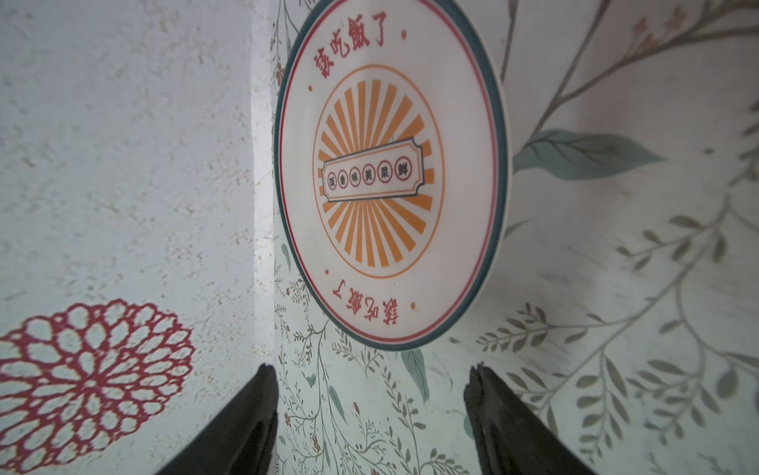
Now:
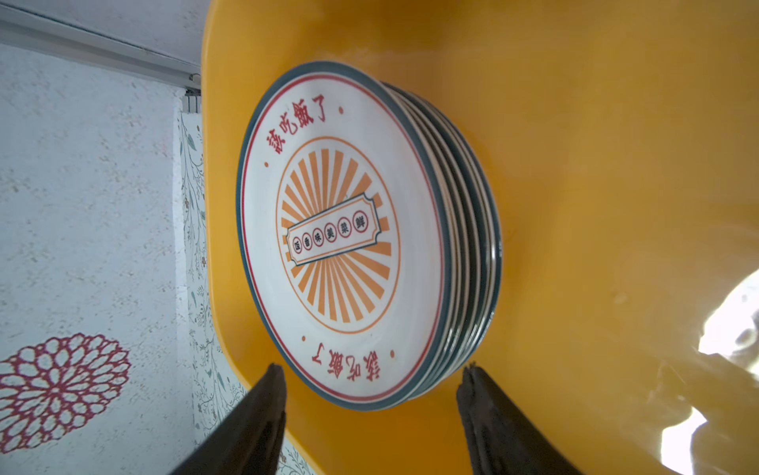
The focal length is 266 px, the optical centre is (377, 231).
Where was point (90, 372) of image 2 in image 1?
[140, 358]
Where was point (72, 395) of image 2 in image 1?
[117, 390]
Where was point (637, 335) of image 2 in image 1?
out of view
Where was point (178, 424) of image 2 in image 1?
hidden
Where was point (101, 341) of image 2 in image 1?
[152, 313]
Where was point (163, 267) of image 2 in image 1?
[236, 205]
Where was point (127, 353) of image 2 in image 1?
[189, 333]
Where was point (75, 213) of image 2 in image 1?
[93, 81]
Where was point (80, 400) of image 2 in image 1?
[128, 397]
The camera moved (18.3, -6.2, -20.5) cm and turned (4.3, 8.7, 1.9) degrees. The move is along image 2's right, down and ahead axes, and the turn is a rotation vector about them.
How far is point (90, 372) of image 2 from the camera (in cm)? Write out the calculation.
In image 1: (140, 358)
Lens distortion: small, but non-square pixels can throw off triangulation
Estimated depth ≈ 43.8 cm
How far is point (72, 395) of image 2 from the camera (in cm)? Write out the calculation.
In image 1: (117, 390)
Lens distortion: small, but non-square pixels can throw off triangulation
Estimated depth ≈ 42.8 cm
